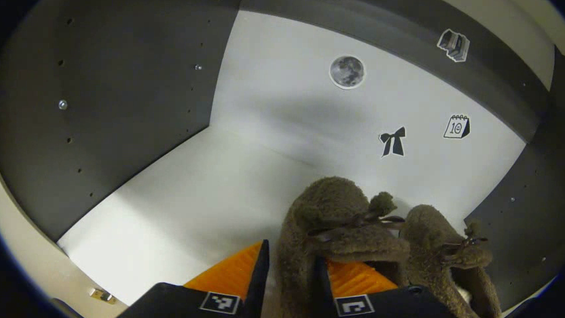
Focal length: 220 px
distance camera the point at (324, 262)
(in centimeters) That's 10.0 cm.
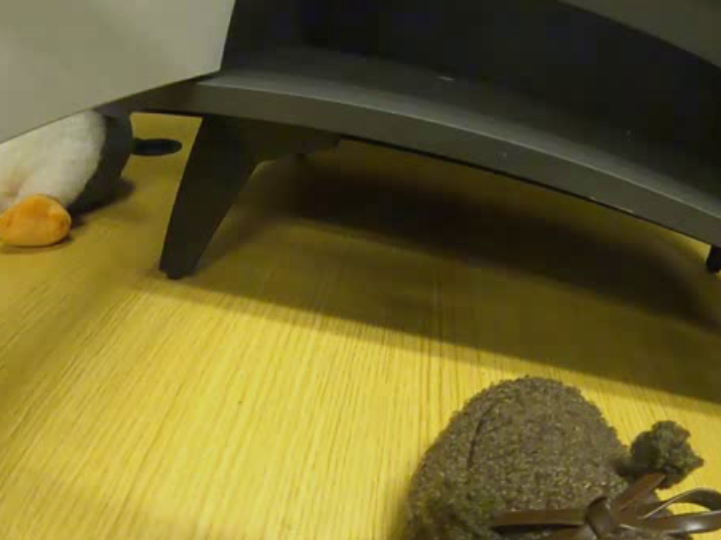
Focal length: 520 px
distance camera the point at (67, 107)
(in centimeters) That's 13.4 cm.
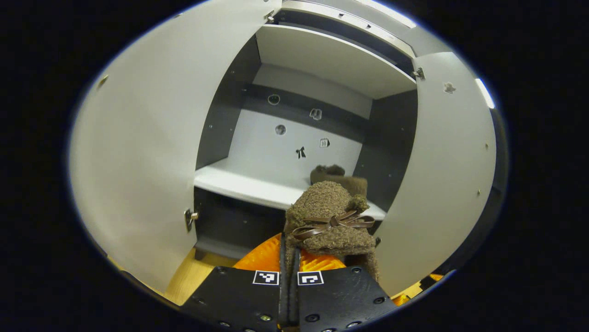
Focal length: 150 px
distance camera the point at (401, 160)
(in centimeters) That's 31.0 cm.
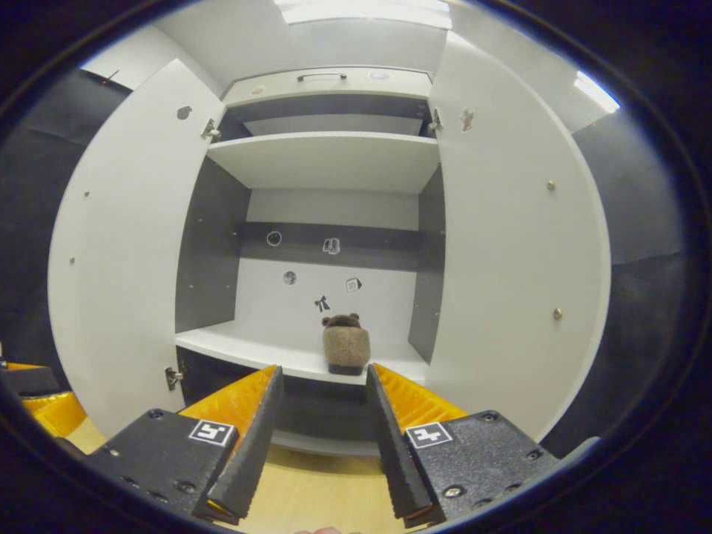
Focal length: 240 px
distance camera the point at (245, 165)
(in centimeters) That's 46.2 cm.
